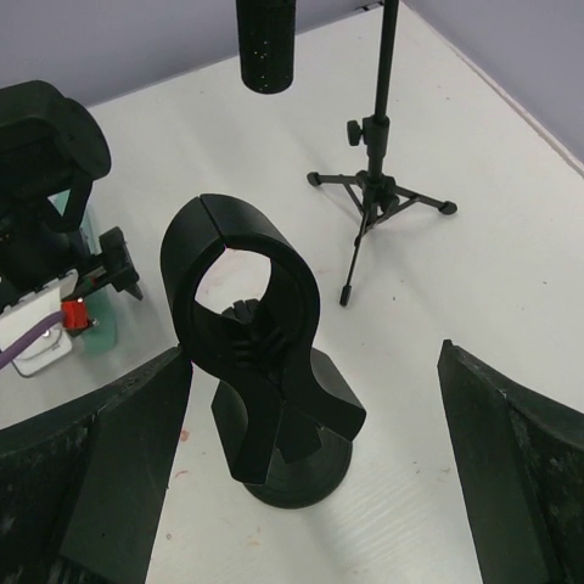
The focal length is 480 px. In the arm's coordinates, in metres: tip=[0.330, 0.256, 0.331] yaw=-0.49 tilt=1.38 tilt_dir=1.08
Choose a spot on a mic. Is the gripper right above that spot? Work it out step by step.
Mic: at (264, 21)
Going straight down, the gripper lands at: (316, 375)
Error right in the image ≈ -0.037 m
Error up in the image ≈ 0.246 m
Image right, in the arm's axes = (cos(yaw), sin(yaw)) = (cos(-0.49), sin(-0.49)) = (0.882, -0.471)
Image up, in the arm's axes = (-sin(yaw), cos(yaw)) = (0.471, 0.882)
Move = error right × image right + error up × image up = -0.037 × (0.882, -0.471) + 0.246 × (0.471, 0.882) = (0.083, 0.234) m
Target = tip + move = (0.330, 0.256) + (0.083, 0.234) = (0.413, 0.490) m
Length of the move = √(0.083² + 0.234²) = 0.248 m
Lined up (within 0.02 m)? 0.248 ≥ 0.02, so no
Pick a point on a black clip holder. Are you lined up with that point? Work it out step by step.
Black clip holder: at (275, 359)
Going straight down, the gripper lands at: (316, 375)
Error right in the image ≈ -0.013 m
Error up in the image ≈ 0.003 m
Image right, in the arm's axes = (cos(yaw), sin(yaw)) = (cos(-0.49), sin(-0.49)) = (0.882, -0.471)
Image up, in the arm's axes = (-sin(yaw), cos(yaw)) = (0.471, 0.882)
Move = error right × image right + error up × image up = -0.013 × (0.882, -0.471) + 0.003 × (0.471, 0.882) = (-0.010, 0.009) m
Target = tip + move = (0.330, 0.256) + (-0.010, 0.009) = (0.320, 0.265) m
Length of the move = √((-0.010)² + 0.009²) = 0.013 m
Lined up (within 0.02 m)? 0.013 < 0.02, so yes
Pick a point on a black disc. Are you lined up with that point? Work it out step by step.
Black disc: at (297, 486)
Going straight down, the gripper lands at: (316, 375)
Error right in the image ≈ -0.023 m
Error up in the image ≈ 0.003 m
Image right, in the arm's axes = (cos(yaw), sin(yaw)) = (cos(-0.49), sin(-0.49)) = (0.882, -0.471)
Image up, in the arm's axes = (-sin(yaw), cos(yaw)) = (0.471, 0.882)
Move = error right × image right + error up × image up = -0.023 × (0.882, -0.471) + 0.003 × (0.471, 0.882) = (-0.019, 0.013) m
Target = tip + move = (0.330, 0.256) + (-0.019, 0.013) = (0.311, 0.269) m
Length of the move = √((-0.019)² + 0.013²) = 0.023 m
Lined up (within 0.02 m)? 0.023 ≥ 0.02, so no
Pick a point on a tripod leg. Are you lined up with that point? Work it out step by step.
Tripod leg: at (364, 224)
Going straight down, the gripper lands at: (316, 375)
Error right in the image ≈ 0.041 m
Error up in the image ≈ 0.250 m
Image right, in the arm's axes = (cos(yaw), sin(yaw)) = (cos(-0.49), sin(-0.49)) = (0.882, -0.471)
Image up, in the arm's axes = (-sin(yaw), cos(yaw)) = (0.471, 0.882)
Move = error right × image right + error up × image up = 0.041 × (0.882, -0.471) + 0.250 × (0.471, 0.882) = (0.154, 0.201) m
Target = tip + move = (0.330, 0.256) + (0.154, 0.201) = (0.484, 0.457) m
Length of the move = √(0.154² + 0.201²) = 0.253 m
Lined up (within 0.02 m)? 0.253 ≥ 0.02, so no
